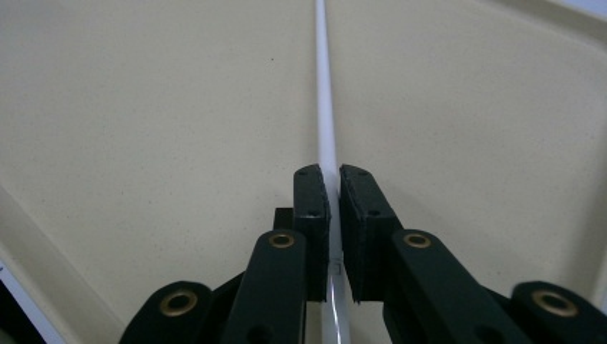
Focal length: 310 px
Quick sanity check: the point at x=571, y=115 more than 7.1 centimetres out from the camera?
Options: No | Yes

Yes

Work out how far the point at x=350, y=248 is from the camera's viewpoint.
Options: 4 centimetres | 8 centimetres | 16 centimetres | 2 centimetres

8 centimetres

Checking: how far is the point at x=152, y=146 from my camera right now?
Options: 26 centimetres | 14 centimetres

14 centimetres

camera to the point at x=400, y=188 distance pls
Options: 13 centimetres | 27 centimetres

13 centimetres

